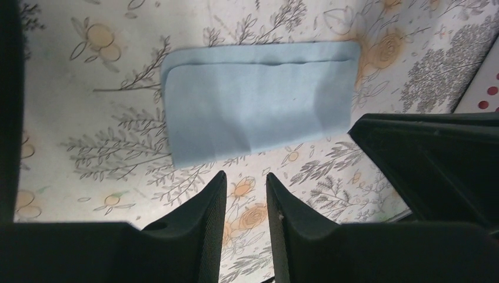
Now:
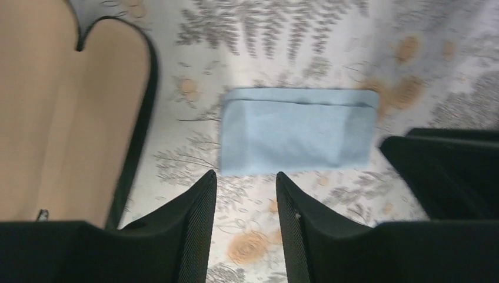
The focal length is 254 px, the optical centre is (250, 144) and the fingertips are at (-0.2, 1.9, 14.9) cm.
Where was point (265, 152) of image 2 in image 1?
[228, 130]
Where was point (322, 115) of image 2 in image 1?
[295, 77]
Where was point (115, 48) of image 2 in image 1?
out of view
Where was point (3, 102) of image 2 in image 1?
out of view
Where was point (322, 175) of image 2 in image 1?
[292, 150]
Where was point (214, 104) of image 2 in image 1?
[146, 64]
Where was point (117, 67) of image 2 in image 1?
out of view
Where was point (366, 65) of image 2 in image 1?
[349, 12]
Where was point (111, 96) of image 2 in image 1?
out of view
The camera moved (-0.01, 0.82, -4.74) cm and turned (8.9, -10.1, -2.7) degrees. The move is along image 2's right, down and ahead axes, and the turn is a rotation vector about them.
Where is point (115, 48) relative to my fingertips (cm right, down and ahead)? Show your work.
Same point in image 1: out of view, so can't triangulate
Depth ≈ 13.5 cm
Right of the camera ≈ -7.3 cm
Down from the camera ≈ -5.2 cm
Offset = (right, down, depth) − fingertips = (-7.3, -5.2, 13.5) − (-0.2, 1.9, 14.9) = (-7.1, -7.1, -1.4) cm
Would the fingertips close on that exact spot? no
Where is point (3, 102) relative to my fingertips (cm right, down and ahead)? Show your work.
Same point in image 1: out of view, so can't triangulate
Depth ≈ 15.0 cm
Right of the camera ≈ -14.8 cm
Down from the camera ≈ -2.5 cm
Offset = (right, down, depth) − fingertips = (-14.8, -2.5, 15.0) − (-0.2, 1.9, 14.9) = (-14.6, -4.4, 0.1) cm
Would the fingertips close on that exact spot? no
